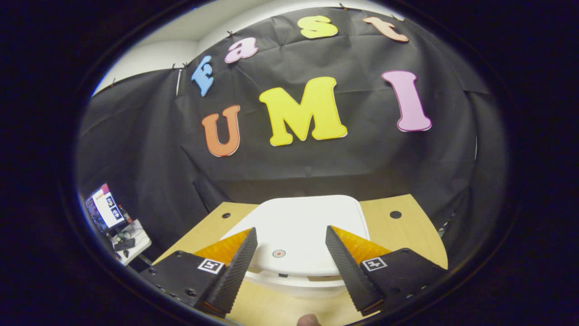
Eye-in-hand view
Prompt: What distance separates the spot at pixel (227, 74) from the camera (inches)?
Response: 23.9 inches.

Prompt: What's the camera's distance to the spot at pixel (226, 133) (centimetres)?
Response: 74.0 centimetres.

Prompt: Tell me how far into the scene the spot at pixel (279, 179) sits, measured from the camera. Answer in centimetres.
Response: 72.0 centimetres.

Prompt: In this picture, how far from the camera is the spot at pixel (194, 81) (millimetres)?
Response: 699 millimetres.

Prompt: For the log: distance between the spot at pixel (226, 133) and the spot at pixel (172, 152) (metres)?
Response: 0.541 metres.

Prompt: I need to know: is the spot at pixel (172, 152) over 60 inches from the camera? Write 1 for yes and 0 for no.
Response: 0

